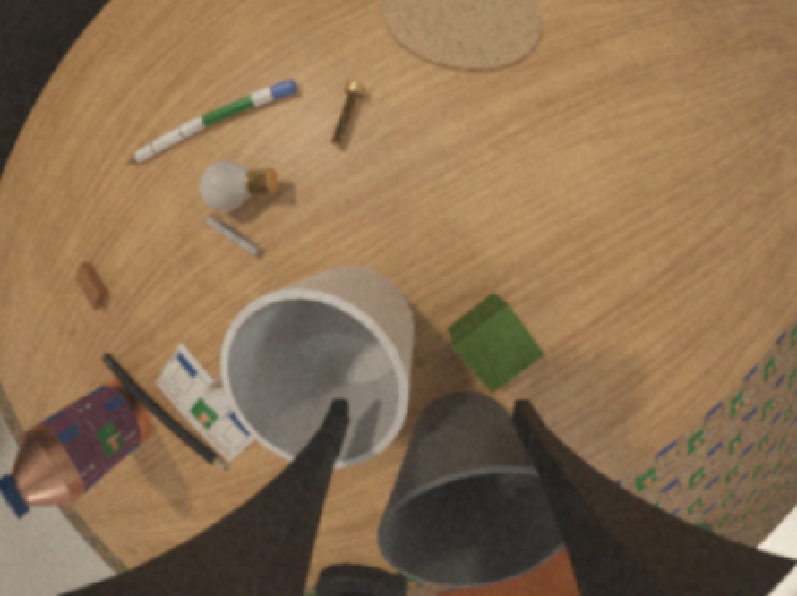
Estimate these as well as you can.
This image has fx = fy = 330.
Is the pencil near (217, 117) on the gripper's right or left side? Left.
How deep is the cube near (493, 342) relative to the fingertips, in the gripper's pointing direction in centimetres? 2.8 cm.
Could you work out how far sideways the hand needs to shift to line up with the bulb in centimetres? Left 10.1 cm.
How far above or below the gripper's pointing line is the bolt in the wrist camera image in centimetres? Up 13.6 cm.
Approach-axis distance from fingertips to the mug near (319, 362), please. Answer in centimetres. 5.9 cm.
